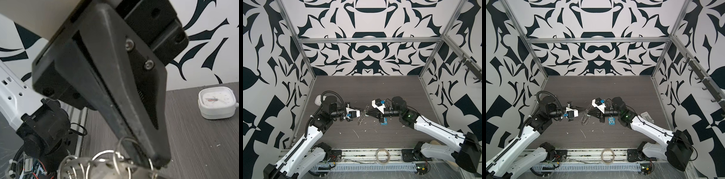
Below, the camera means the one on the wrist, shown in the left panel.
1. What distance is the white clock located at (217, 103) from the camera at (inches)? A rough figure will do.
21 in
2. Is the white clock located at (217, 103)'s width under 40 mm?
no
